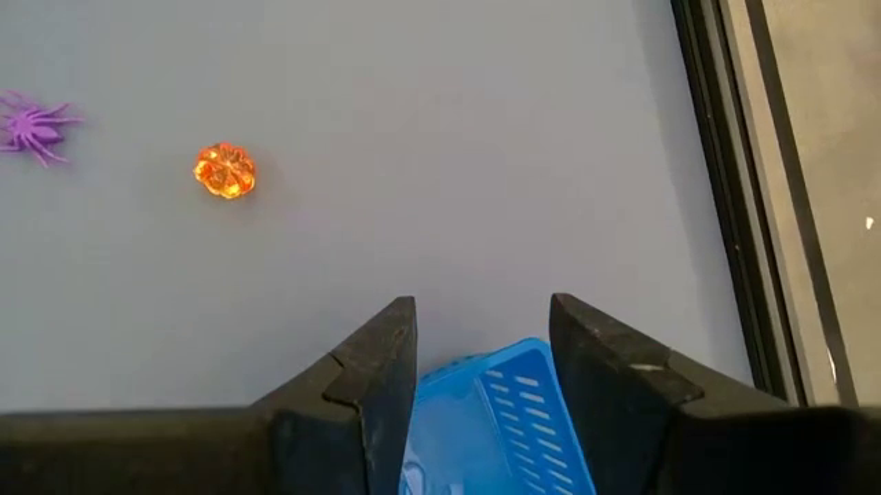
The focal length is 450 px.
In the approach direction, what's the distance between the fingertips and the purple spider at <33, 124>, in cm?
8.5
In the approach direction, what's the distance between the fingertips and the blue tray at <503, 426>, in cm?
7.3
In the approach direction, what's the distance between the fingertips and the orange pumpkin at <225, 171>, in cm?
8.7
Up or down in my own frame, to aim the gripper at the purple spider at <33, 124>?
up
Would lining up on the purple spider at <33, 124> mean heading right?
No.
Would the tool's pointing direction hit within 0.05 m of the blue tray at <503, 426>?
No.
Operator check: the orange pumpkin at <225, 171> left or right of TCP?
left
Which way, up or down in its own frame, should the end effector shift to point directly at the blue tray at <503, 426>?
down
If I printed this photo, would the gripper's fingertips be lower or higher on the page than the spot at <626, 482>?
Higher.
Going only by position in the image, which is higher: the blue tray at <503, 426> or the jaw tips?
The jaw tips.
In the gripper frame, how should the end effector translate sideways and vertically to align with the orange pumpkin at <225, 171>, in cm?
9.8 left, then 2.0 up
